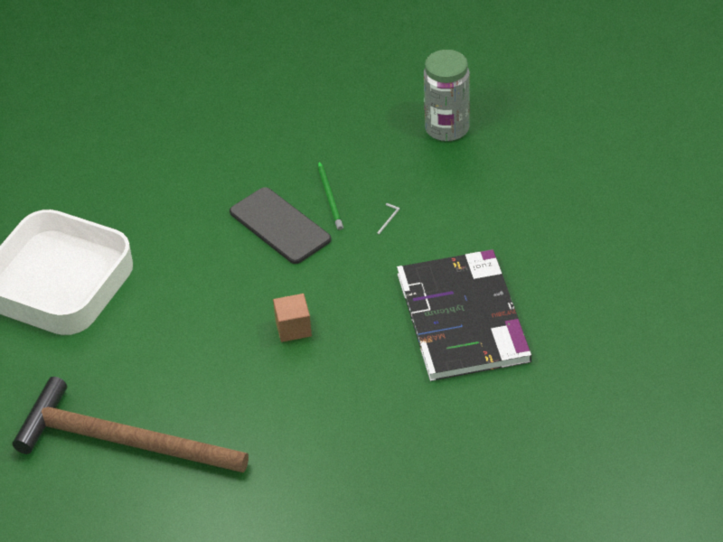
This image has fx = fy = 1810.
### Could you estimate how far the tray @ (61, 271) is from the camera?
8.3 ft

### Distance of the jar @ (446, 95) from the lens?
8.5 ft

### I want to know how far the pen @ (330, 197) is from the camera.
8.5 ft

### Next, the distance between the pen @ (330, 197) and the tray @ (61, 271).
1.3 ft

